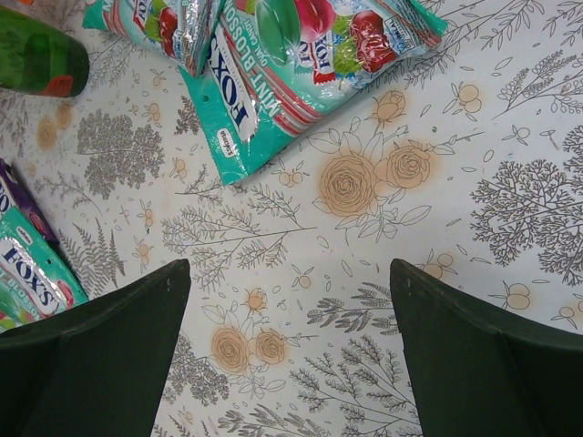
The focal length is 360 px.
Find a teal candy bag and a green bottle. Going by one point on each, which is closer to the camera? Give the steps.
Teal candy bag: at (288, 59), depth ≈ 22.3 cm
Green bottle: at (43, 63), depth ≈ 32.3 cm
Depths: 22.3 < 32.3
Answer: teal candy bag
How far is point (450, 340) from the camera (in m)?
0.09
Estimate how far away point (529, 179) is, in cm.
19.2
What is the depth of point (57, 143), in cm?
39.6
